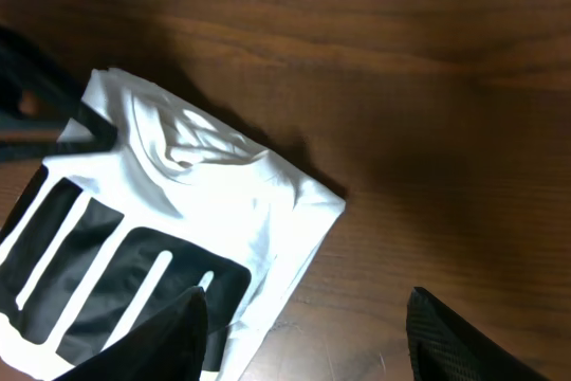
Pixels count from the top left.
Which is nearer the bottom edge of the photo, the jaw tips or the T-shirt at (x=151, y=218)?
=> The jaw tips.
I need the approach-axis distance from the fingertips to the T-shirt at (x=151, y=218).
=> 10.9 cm.
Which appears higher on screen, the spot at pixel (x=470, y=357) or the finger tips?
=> The finger tips.
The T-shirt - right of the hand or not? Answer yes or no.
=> No.
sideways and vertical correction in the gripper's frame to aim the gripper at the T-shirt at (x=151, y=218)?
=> 9.5 cm to the left, 3.1 cm down.
